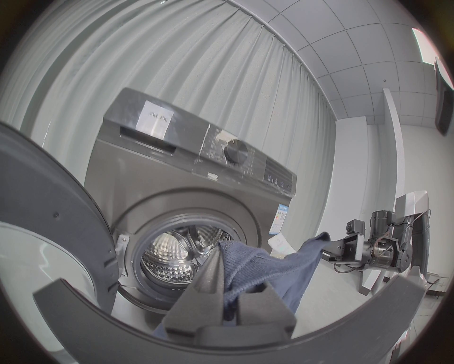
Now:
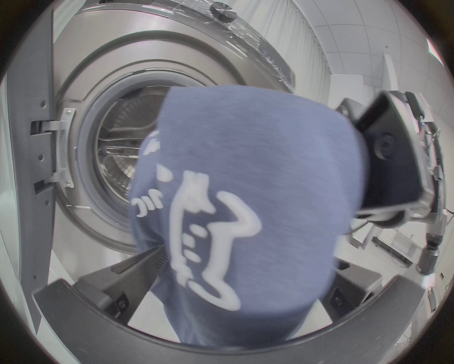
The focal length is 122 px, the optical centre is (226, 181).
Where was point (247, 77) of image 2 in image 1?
[252, 205]
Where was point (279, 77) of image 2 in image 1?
[281, 192]
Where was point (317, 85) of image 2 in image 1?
[322, 137]
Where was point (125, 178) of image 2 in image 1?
[151, 248]
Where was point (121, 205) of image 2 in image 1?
[156, 283]
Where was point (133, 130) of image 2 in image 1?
hidden
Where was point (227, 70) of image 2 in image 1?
[237, 204]
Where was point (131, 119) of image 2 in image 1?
hidden
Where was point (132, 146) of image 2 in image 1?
hidden
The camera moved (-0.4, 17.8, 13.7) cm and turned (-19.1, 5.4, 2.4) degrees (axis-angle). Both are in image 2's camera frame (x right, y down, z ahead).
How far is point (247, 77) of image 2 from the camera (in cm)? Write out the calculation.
Same point in image 1: (252, 205)
Lens distortion: too large to triangulate
Depth ~ 21.8 cm
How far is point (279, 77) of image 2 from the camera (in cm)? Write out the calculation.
Same point in image 1: (281, 192)
Lens distortion: too large to triangulate
Depth ~ 25.4 cm
